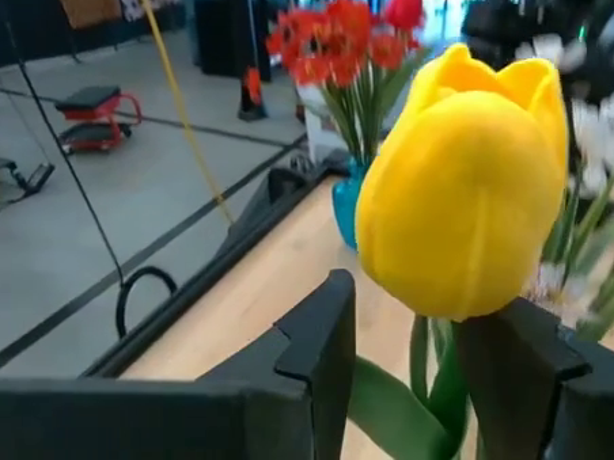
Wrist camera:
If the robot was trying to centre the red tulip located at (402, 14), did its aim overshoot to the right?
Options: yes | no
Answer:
no
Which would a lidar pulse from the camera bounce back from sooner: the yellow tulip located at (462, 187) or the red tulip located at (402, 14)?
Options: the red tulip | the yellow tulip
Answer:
the yellow tulip
